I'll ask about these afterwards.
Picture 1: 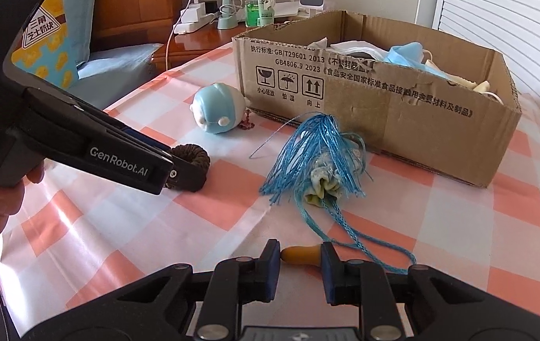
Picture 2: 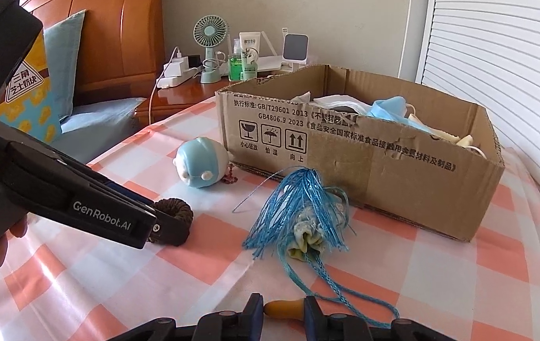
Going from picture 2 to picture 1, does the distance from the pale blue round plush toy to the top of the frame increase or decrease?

decrease

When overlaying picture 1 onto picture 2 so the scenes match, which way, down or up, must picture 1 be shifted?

down

